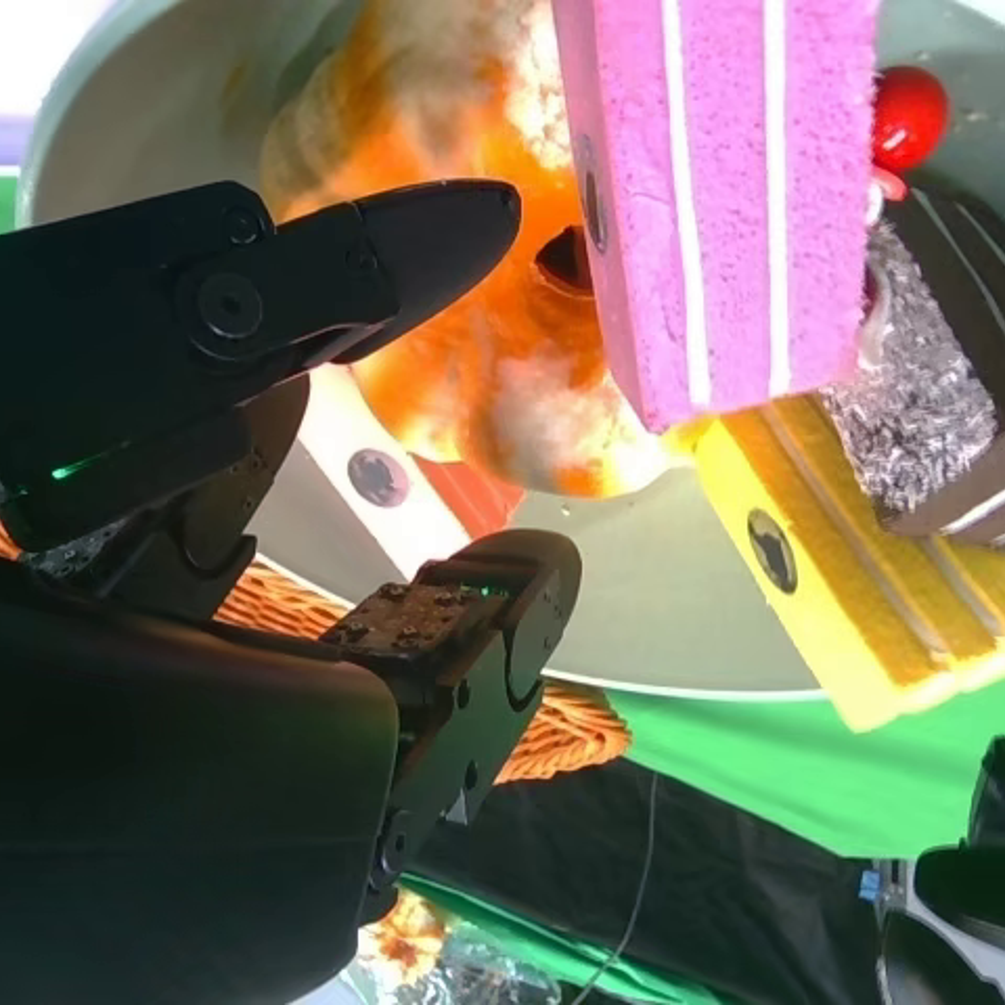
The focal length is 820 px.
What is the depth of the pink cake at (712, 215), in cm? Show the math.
True size ≈ 3.8 cm
Endpoints: (587, 215), (865, 215)
Size in pixels = 865 - 587 = 278 px
Distance from the camera = focal length · true size / size in pixels = 820 · 3.8 / 278 = 11.2 cm
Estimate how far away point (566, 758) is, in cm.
33.0
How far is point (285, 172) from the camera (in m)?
0.16
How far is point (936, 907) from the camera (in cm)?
24.9
